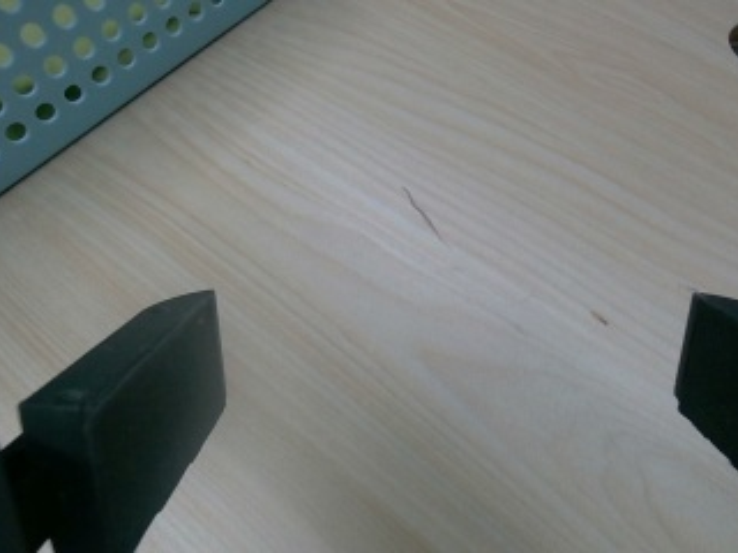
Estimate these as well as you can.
Tell me if the spot at (x=171, y=146) is farther away than the spot at (x=231, y=420). Write 1 for yes and 0 for no.
1
Is the spot at (x=420, y=471) nearer to the point the photo was taken from than the spot at (x=277, y=236)? Write 1 for yes and 0 for no.
1
Which is closest to the camera between the spot at (x=582, y=388) and the spot at (x=68, y=28)? Answer in a sentence.
Of the spot at (x=68, y=28) and the spot at (x=582, y=388), the one nearer the lens is the spot at (x=582, y=388).
Q: distance between the spot at (x=420, y=471) and the spot at (x=171, y=146)? Answer in a sentence.
The spot at (x=420, y=471) and the spot at (x=171, y=146) are 19.1 centimeters apart.
